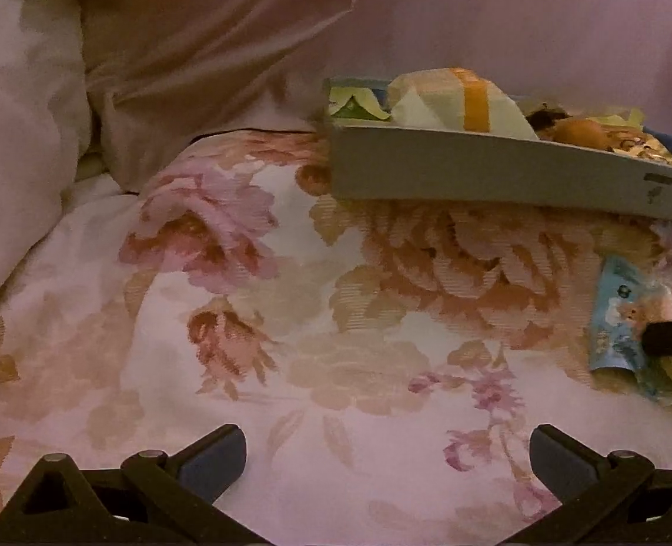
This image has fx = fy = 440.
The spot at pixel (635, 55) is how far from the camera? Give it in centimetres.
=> 43.0
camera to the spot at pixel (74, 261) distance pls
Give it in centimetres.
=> 25.6
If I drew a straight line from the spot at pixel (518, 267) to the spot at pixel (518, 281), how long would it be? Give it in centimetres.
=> 0.8
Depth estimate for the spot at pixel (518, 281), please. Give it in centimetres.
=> 24.0
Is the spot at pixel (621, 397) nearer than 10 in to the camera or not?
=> yes
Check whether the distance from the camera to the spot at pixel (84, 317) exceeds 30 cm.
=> no
